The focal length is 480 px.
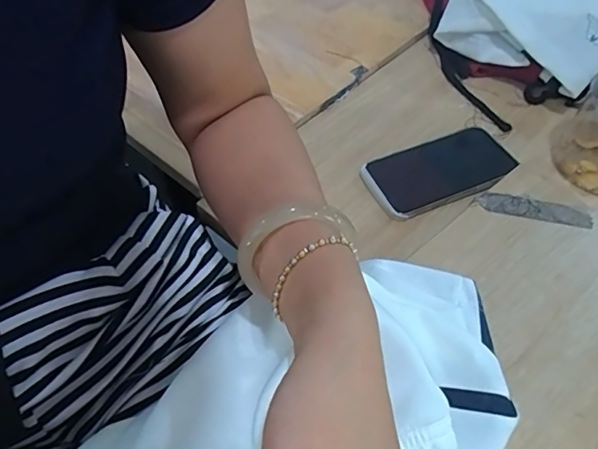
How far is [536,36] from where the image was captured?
1.836 ft

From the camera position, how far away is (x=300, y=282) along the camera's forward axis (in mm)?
237

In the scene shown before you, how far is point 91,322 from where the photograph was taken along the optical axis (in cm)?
35.7

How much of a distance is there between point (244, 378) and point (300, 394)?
126mm

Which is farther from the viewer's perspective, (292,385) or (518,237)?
(518,237)

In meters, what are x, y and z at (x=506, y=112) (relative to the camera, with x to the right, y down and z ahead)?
(0.257, -0.139, 0.592)

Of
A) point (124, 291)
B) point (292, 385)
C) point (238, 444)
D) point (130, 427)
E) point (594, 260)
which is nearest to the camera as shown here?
point (292, 385)

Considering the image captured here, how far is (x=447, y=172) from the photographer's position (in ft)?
1.698

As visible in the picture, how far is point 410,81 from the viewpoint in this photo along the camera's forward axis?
622 millimetres

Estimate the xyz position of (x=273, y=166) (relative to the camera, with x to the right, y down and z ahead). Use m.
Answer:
(-0.016, -0.036, 0.299)

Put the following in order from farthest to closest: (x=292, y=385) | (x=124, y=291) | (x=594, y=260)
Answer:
1. (x=594, y=260)
2. (x=124, y=291)
3. (x=292, y=385)

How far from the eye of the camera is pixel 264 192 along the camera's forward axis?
29.0cm

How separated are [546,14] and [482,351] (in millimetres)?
419

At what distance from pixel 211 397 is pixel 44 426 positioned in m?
0.164

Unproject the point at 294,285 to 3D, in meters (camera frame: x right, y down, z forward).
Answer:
(-0.002, 0.030, 0.241)

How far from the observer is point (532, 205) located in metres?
0.439

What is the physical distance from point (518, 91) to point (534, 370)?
0.400 meters

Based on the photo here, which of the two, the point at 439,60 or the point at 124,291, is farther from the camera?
the point at 439,60

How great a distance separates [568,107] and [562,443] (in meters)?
0.438

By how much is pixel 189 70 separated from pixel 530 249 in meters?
0.312

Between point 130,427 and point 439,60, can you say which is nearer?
point 130,427

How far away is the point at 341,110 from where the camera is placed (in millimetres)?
591

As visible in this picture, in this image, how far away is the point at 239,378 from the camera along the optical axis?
0.296 meters
